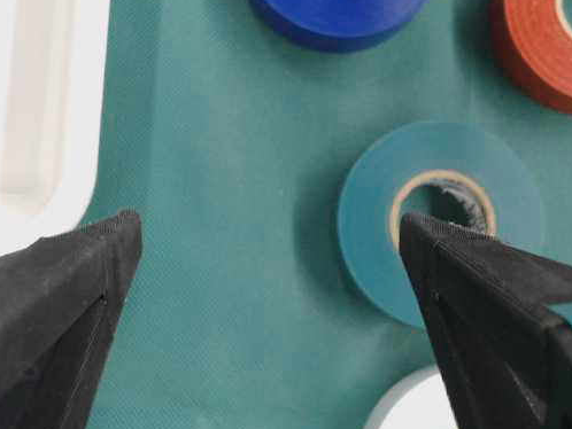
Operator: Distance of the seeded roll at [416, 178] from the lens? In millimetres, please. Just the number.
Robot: no seeded roll in view
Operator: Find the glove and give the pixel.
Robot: no glove visible
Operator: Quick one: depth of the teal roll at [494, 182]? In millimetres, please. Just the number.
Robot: 258
